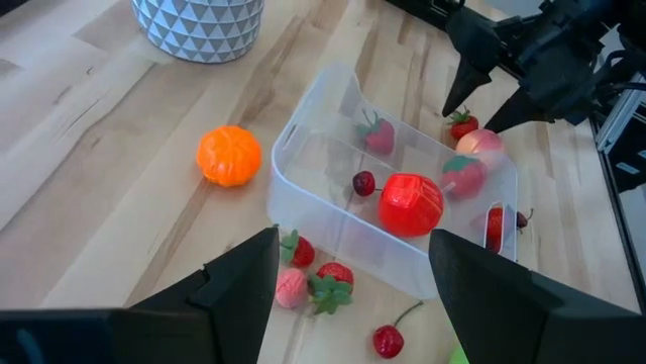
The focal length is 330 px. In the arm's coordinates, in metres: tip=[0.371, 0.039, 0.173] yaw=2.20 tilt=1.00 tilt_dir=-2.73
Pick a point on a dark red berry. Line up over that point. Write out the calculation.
Dark red berry: pixel (364, 178)
Where the gripper would land: (268, 336)
Offset right in the picture ≈ 0.073 m
Offset up in the picture ≈ 0.138 m
Picture right, in the arm's axes = (cos(yaw), sin(yaw)) = (cos(2.20), sin(2.20)) = (-0.589, 0.808)
Picture up, in the arm's axes = (-sin(yaw), cos(yaw)) = (-0.808, -0.589)
Move = offset right * picture right + offset up * picture up = 0.073 * (-0.589, 0.808) + 0.138 * (-0.808, -0.589) = (-0.155, -0.022) m
Goal = tip + move = (0.371, 0.039) + (-0.155, -0.022) = (0.216, 0.017) m
Distance to move = sqrt((-0.155)^2 + (-0.022)^2) = 0.157 m
Lined up before the move (within 0.02 m)? 0.157 >= 0.02, so no
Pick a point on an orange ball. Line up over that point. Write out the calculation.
Orange ball: pixel (229, 150)
Where the gripper would land: (268, 336)
Offset right in the picture ≈ -0.052 m
Offset up in the picture ≈ 0.128 m
Picture right, in the arm's axes = (cos(yaw), sin(yaw)) = (cos(2.20), sin(2.20)) = (-0.589, 0.808)
Picture up, in the arm's axes = (-sin(yaw), cos(yaw)) = (-0.808, -0.589)
Move = offset right * picture right + offset up * picture up = -0.052 * (-0.589, 0.808) + 0.128 * (-0.808, -0.589) = (-0.073, -0.117) m
Goal = tip + move = (0.371, 0.039) + (-0.073, -0.117) = (0.298, -0.078) m
Distance to move = sqrt((-0.073)^2 + (-0.117)^2) = 0.138 m
Lined up before the move (within 0.02 m)? 0.138 >= 0.02, so no
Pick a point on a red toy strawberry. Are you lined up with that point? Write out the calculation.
Red toy strawberry: pixel (462, 124)
Where the gripper would land: (268, 336)
Offset right in the picture ≈ 0.209 m
Offset up in the picture ≈ 0.247 m
Picture right, in the arm's axes = (cos(yaw), sin(yaw)) = (cos(2.20), sin(2.20)) = (-0.589, 0.808)
Picture up, in the arm's axes = (-sin(yaw), cos(yaw)) = (-0.808, -0.589)
Move = offset right * picture right + offset up * picture up = 0.209 * (-0.589, 0.808) + 0.247 * (-0.808, -0.589) = (-0.323, 0.023) m
Goal = tip + move = (0.371, 0.039) + (-0.323, 0.023) = (0.048, 0.062) m
Distance to move = sqrt((-0.323)^2 + 0.023^2) = 0.324 m
Lined up (within 0.02 m)? 0.324 >= 0.02, so no
